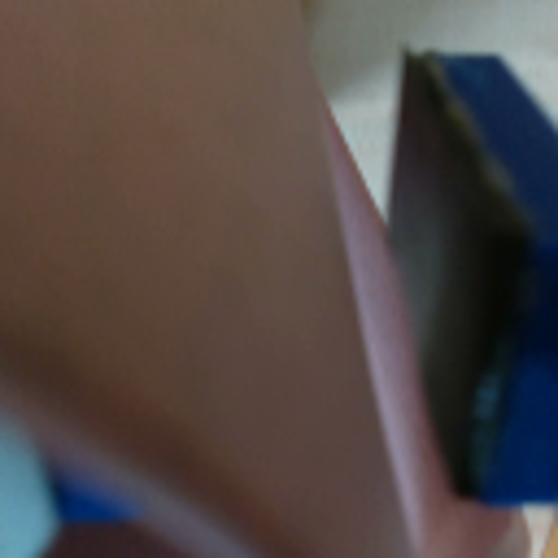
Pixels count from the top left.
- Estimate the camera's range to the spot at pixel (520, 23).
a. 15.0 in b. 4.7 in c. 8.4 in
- b
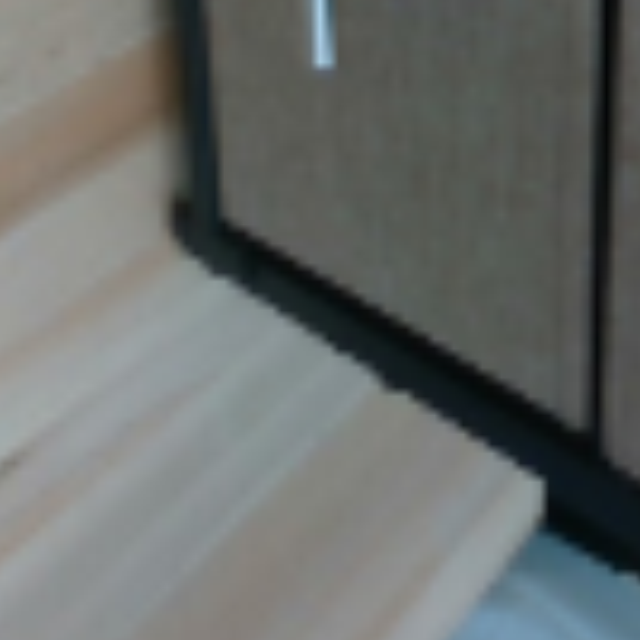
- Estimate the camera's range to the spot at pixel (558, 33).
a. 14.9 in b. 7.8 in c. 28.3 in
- a
